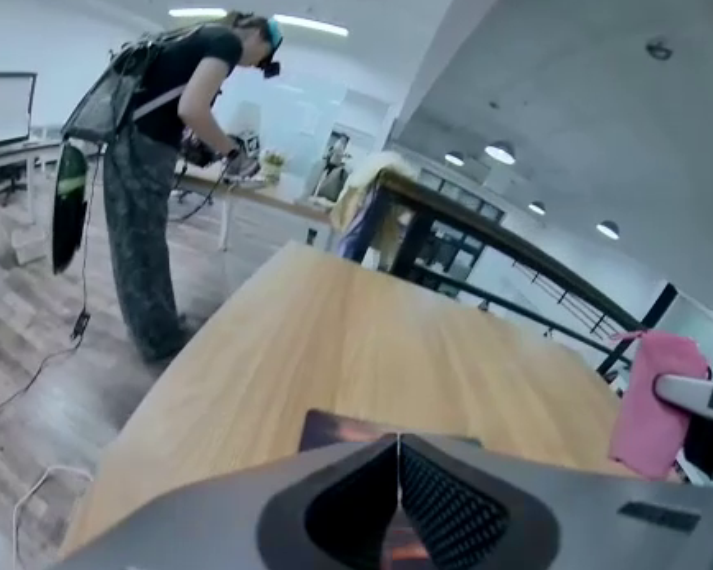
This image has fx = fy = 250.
[request] Find the real distance, not the image one, between point (x=207, y=217) and point (x=492, y=153). Use m. Reply in plain English.
[reply] My estimate is 4.133 m.
[request] Determine whether point (x=492, y=153) is located at a distance greater than 2.3 m from the camera. True or false?
[reply] True
[request] Estimate the distance from the camera to point (x=610, y=311). Use m. Reply in plain English.
[reply] Its depth is about 0.761 m.
[request] What's the straight distance from point (x=610, y=311) over to point (x=421, y=496)? Use m. Reply in plain English.
[reply] About 1.305 m.
